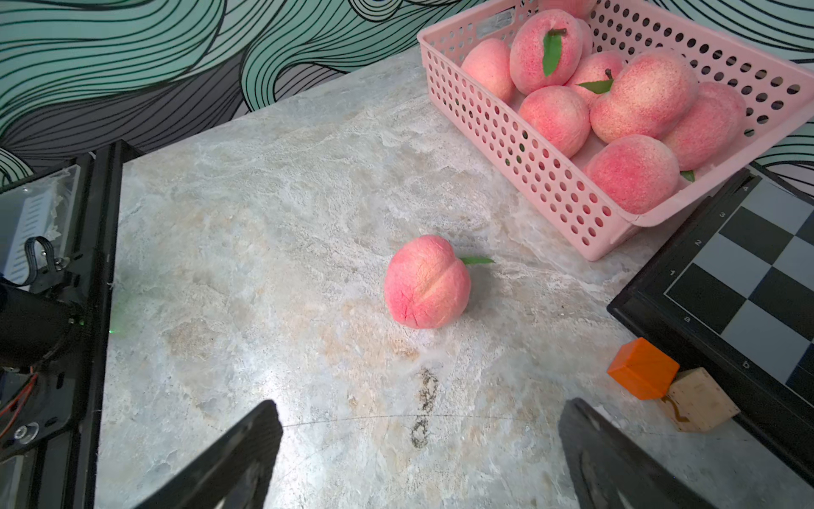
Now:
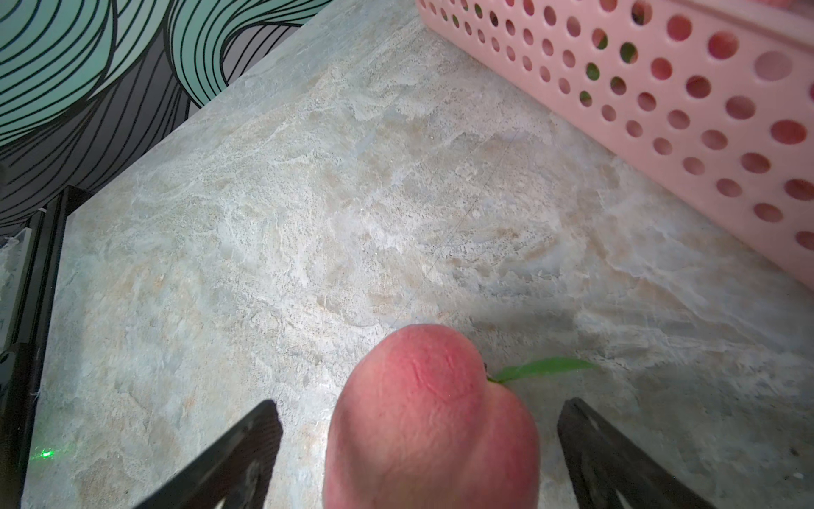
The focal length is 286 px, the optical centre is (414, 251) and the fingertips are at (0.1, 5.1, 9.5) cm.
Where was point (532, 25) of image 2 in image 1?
[488, 123]
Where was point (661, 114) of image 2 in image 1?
[532, 174]
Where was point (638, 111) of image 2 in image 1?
[526, 172]
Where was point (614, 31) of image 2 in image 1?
[517, 137]
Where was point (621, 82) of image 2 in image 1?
[520, 158]
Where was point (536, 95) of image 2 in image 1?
[486, 155]
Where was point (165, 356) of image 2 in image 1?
[238, 264]
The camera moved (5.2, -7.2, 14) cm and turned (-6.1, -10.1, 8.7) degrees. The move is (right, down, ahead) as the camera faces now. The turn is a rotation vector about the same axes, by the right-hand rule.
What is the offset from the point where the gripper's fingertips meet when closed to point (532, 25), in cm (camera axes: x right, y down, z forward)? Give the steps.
Match in image 1: (488, 123)
Lens distortion: small, but non-square pixels can throw off triangulation
Estimated depth ≈ 15.0 cm
Right of the camera ≈ 6.2 cm
Down from the camera ≈ -11.1 cm
From the fingertips = (right, down, depth) − fingertips = (6.2, -11.1, 15.0) − (0.1, 5.1, 9.5) = (6.1, -16.2, 5.5) cm
Would the fingertips close on that exact spot? no
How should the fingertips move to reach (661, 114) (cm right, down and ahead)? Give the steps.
Match in image 1: (532, 174)
Lens distortion: small
Corrected for the turn = (532, 174) rotated by (6.1, 10.1, -8.7) degrees = (585, 107)
Parallax in x = 585 − 661 = -76 px
Pixels from centre = 585 − 414 = 171 px
Depth = (focal length × move right − pixels from centre × move ahead) / parallax = (286 × 5.2 − 171 × 14) / (-76) = (1487.2 − 2394) / (-76) = -906.8 / (-76) = 11.9 cm
Right of the camera ≈ 10.3 cm
Down from the camera ≈ -5.3 cm
From the fingertips = (right, down, depth) − fingertips = (10.3, -5.3, 11.9) − (0.1, 5.1, 9.5) = (10.2, -10.4, 2.4) cm
Would the fingertips close on that exact spot? no
